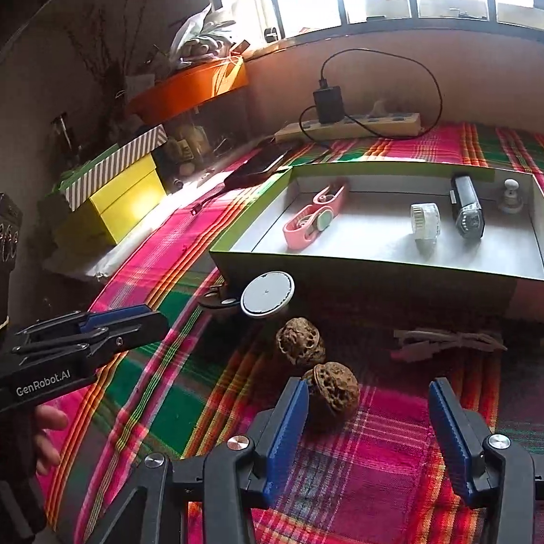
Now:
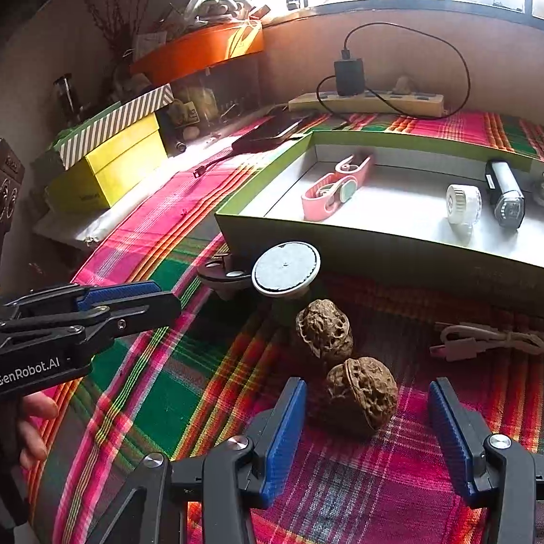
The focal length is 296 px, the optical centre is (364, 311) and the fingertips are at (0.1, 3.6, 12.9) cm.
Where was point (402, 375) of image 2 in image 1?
[366, 376]
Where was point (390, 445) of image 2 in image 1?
[358, 435]
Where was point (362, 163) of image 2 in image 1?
[337, 192]
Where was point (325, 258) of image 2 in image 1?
[302, 283]
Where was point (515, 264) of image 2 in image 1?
[468, 273]
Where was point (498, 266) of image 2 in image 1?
[453, 277]
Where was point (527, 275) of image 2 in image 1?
[480, 282]
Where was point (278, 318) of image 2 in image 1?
[266, 336]
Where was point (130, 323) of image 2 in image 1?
[126, 339]
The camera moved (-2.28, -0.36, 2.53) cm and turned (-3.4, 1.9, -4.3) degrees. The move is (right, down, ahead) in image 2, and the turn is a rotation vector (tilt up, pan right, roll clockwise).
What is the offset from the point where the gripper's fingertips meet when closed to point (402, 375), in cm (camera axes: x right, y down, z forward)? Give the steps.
Same point in image 1: (366, 376)
Lens distortion: small
Corrected for the turn = (366, 376) rotated by (3.4, -1.9, 4.3) degrees = (352, 357)
Disparity in x = 352 − 402 = -50 px
Pixels from centre = 352 − 364 = -12 px
Depth = (focal length × move right − pixels from centre × move ahead) ÷ disparity = (296 × (-2.28) − (-12) × 2.53) ÷ (-50) = (-674.88 − (-30.36)) ÷ (-50) = -644.52 ÷ (-50) = 12.9 cm
Right of the camera = (x − centre x) × depth ÷ focal length = (402 − 364) × 12.9 ÷ 296 = 1.7 cm
Down from the camera = (y − centre y) × depth ÷ focal length = (375 − 311) × 12.9 ÷ 296 = 2.8 cm
From the fingertips = (right, down, depth) − fingertips = (1.7, 2.8, 12.9) − (0.1, 3.6, 12.9) = (1.6, -0.8, 0.0) cm
Between the fingers? yes
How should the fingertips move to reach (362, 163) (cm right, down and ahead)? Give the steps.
Same point in image 1: (337, 192)
Lens distortion: large, but it has little effect on this depth
Corrected for the turn = (337, 192) rotated by (3.4, -1.9, 4.3) degrees = (336, 169)
Disparity in x = 336 − 362 = -26 px
Pixels from centre = 336 − 364 = -28 px
Depth = (focal length × move right − pixels from centre × move ahead) ÷ disparity = (296 × (-2.28) − (-28) × 2.53) ÷ (-26) = (-674.88 − (-70.84)) ÷ (-26) = -604.04 ÷ (-26) = 23.2 cm
Right of the camera ≈ -0.2 cm
Down from the camera ≈ -12.7 cm
From the fingertips = (right, down, depth) − fingertips = (-0.2, -12.7, 23.2) − (0.1, 3.6, 12.9) = (-0.3, -16.3, 10.3) cm
Between the fingers? no
